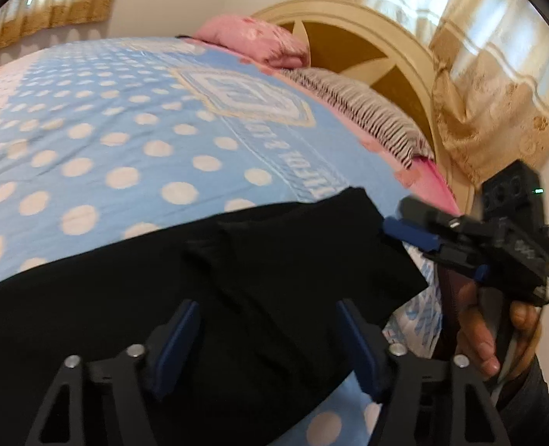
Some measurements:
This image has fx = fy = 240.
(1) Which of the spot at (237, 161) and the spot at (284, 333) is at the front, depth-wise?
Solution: The spot at (284, 333)
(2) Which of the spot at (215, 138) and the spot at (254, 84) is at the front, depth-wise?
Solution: The spot at (215, 138)
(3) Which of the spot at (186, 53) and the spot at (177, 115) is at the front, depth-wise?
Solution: The spot at (177, 115)
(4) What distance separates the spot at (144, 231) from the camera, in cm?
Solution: About 15.2 cm
